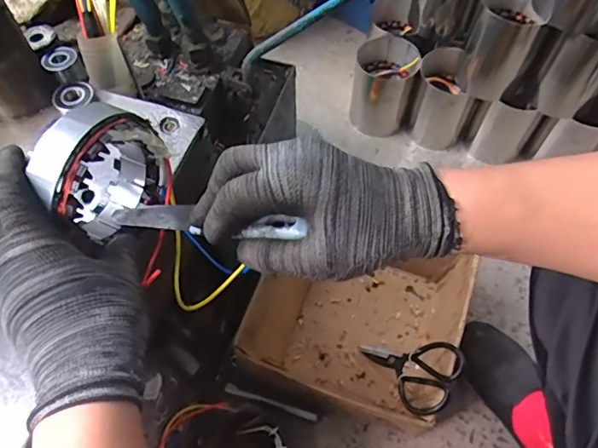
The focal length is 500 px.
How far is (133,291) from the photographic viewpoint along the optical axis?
0.328 metres

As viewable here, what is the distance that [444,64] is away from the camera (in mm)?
1012

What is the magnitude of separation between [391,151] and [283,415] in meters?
0.580

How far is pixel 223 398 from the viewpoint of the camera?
0.768m

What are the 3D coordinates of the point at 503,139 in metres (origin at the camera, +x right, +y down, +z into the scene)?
(0.406, -0.169, 0.984)

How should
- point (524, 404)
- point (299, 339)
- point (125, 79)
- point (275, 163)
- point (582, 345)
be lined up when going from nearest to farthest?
1. point (275, 163)
2. point (582, 345)
3. point (125, 79)
4. point (524, 404)
5. point (299, 339)

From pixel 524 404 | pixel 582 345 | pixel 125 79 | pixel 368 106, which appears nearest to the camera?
pixel 582 345

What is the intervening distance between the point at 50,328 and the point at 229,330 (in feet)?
1.665

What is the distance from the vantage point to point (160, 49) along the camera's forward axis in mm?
640

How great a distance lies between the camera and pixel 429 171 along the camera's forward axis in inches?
12.56

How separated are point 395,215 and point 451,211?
0.035 m

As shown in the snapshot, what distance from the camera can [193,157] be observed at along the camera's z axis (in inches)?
19.35

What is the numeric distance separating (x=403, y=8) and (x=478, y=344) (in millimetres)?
709

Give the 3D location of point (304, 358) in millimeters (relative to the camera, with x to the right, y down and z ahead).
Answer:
(8, 219, 804)

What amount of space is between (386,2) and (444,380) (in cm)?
79.7

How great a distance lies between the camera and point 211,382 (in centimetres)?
77.0

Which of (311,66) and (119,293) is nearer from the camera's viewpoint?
(119,293)

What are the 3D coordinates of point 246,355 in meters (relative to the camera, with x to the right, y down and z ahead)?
(-0.072, 0.183, 0.689)

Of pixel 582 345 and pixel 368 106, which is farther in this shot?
pixel 368 106

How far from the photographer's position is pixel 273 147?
309 millimetres

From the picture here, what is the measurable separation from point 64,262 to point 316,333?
22.15 inches

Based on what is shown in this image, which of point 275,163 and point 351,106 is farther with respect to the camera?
point 351,106

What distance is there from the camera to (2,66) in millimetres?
437
